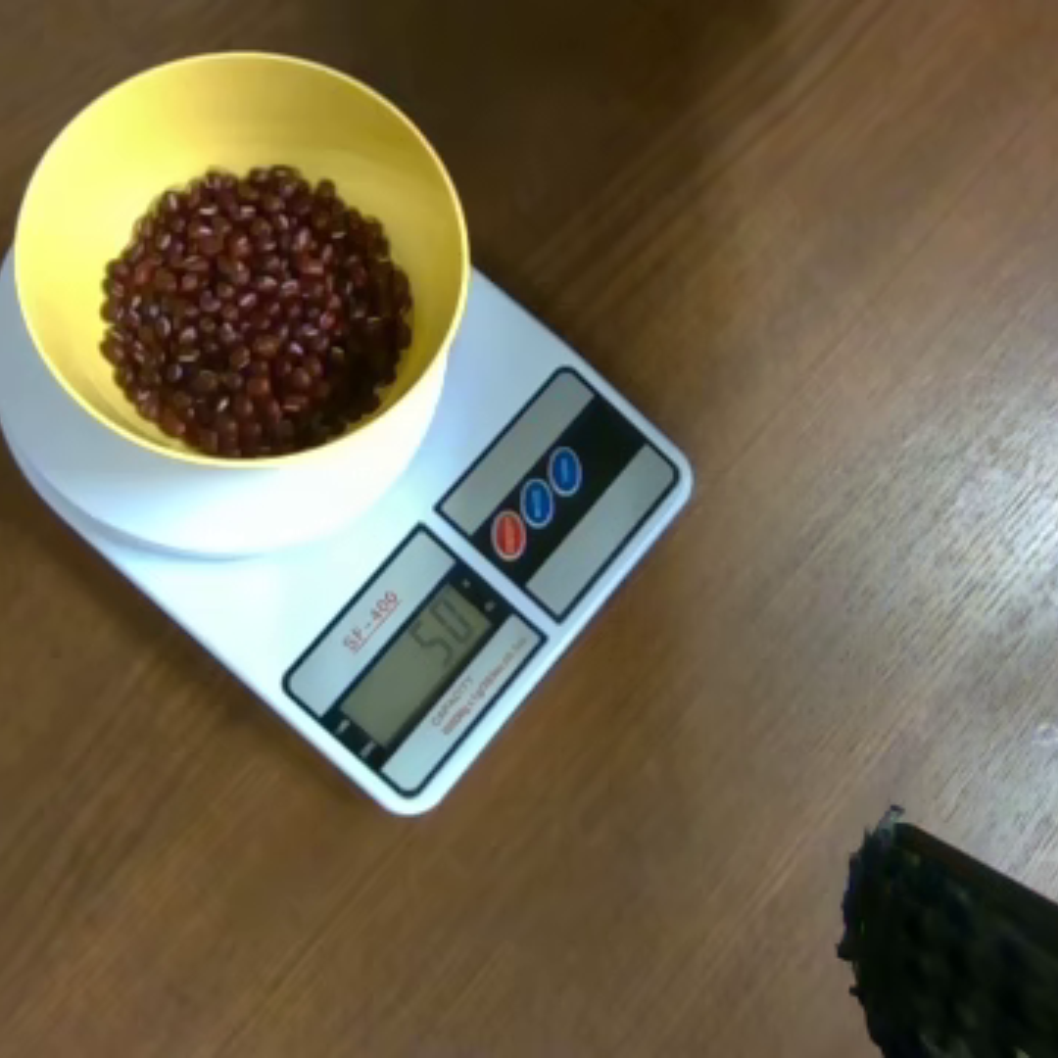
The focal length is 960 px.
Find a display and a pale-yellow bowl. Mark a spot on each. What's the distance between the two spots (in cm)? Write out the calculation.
Display: pixel (451, 627), depth: about 30.5 cm
Pale-yellow bowl: pixel (233, 113), depth: about 28.0 cm
Difference across the image: about 16.7 cm
Depth difference = 30.5 - 28.0 = 2.5 cm
Total distance = sqrt(difference across the image^2 + depth difference^2) = sqrt(16.7^2 + 2.5^2) = 16.9 cm
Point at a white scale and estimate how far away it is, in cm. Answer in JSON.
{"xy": [392, 598], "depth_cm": 30.3}
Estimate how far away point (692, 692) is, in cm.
32.5
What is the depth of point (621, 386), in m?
0.345
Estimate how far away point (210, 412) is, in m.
0.284
